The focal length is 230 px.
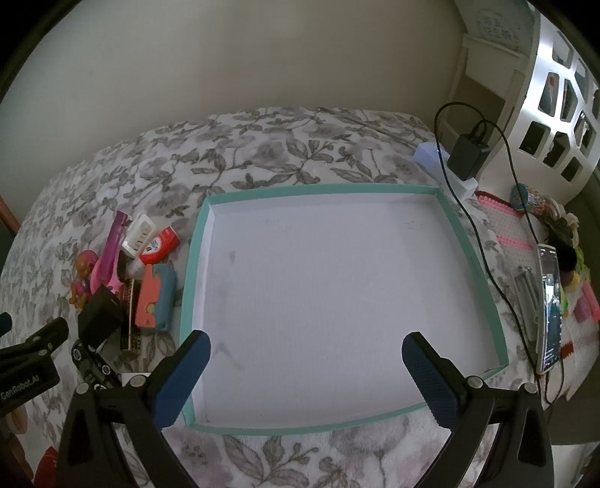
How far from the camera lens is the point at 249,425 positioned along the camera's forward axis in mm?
154

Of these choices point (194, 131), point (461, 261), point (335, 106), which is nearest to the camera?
point (461, 261)

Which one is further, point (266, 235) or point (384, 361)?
point (266, 235)

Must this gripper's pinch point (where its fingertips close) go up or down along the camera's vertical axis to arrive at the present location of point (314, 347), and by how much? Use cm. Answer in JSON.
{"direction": "down", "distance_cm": 3.4}

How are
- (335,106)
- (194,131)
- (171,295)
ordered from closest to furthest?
(171,295), (194,131), (335,106)

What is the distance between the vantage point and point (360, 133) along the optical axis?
365 millimetres

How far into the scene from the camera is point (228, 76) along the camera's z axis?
1.226 ft

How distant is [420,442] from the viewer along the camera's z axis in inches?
5.52

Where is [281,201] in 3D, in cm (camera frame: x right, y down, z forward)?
(-2.6, -7.3, 25.6)

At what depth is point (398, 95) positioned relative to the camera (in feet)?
1.371

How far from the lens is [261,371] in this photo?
0.584 ft

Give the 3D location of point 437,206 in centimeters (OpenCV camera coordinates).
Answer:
(17.5, -7.6, 26.0)

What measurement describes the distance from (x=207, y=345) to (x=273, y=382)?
100 mm

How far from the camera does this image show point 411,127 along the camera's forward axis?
39.7cm

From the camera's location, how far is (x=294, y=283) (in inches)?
8.56

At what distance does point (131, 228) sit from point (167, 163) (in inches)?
7.18

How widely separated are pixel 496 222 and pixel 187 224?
0.473 m

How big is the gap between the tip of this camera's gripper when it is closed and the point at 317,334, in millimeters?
70

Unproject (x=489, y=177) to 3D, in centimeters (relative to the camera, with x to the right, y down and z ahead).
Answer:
(33.4, -15.7, 29.3)

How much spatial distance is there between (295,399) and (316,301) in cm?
8.9

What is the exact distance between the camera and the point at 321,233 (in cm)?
24.6

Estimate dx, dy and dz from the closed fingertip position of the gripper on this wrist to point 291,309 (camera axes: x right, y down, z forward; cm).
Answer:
(-1.3, 0.4, 7.6)

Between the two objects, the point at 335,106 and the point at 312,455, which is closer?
the point at 312,455

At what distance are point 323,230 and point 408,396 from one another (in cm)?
18.9

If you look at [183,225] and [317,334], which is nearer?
[317,334]

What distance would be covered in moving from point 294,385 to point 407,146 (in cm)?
41.1

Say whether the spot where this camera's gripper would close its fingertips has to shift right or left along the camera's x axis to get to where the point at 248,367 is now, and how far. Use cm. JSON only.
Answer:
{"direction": "left", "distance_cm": 4.8}
